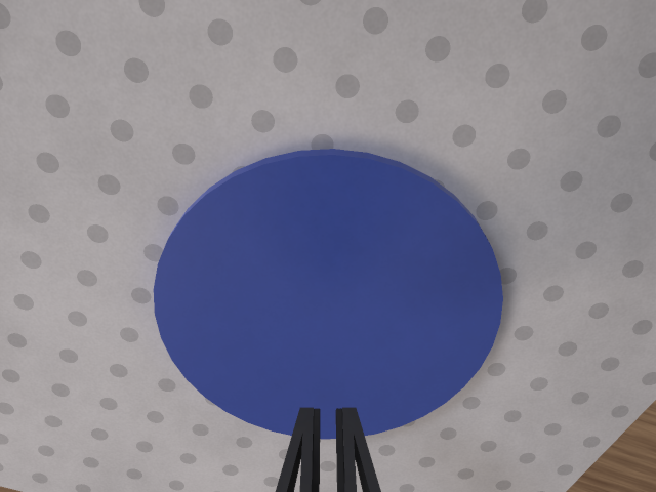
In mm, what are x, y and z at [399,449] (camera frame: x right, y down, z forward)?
(23, 66, 179)

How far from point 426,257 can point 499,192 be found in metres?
0.02

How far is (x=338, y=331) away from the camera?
0.15 metres

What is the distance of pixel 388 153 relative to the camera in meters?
0.13

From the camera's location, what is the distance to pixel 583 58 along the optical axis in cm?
11.9

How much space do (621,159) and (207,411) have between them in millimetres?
135

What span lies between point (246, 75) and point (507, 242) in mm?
76

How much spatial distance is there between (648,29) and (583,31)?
0.044ft

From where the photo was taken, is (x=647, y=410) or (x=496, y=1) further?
(x=647, y=410)

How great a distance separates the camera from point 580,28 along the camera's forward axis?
0.379 feet

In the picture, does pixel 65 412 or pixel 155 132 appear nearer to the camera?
pixel 155 132

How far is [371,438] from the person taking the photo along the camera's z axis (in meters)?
0.18

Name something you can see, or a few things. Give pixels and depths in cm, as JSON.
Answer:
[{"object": "coaster", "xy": [328, 291], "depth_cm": 14.4}]

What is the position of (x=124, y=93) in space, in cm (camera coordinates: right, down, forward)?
(-4.5, -3.4, 12.3)

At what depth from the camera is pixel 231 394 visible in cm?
16.2

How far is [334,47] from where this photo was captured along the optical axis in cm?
11.8

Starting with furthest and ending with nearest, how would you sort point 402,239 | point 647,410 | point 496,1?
point 647,410
point 402,239
point 496,1

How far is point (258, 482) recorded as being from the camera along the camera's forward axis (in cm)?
18.8
